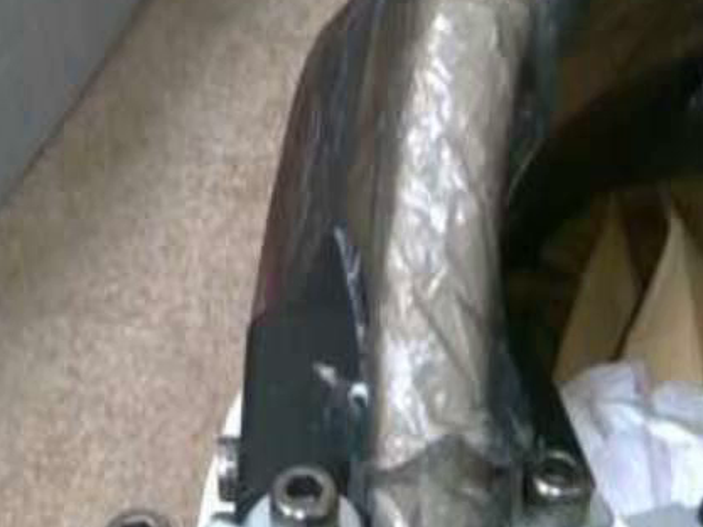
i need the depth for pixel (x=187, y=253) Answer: approximately 57.2cm
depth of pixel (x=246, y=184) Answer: approximately 60.2cm
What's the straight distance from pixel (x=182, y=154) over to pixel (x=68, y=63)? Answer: approximately 9.8cm
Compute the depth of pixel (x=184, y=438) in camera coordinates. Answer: approximately 51.3cm
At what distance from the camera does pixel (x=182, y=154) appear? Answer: approximately 61.2cm
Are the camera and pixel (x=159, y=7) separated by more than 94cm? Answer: nope
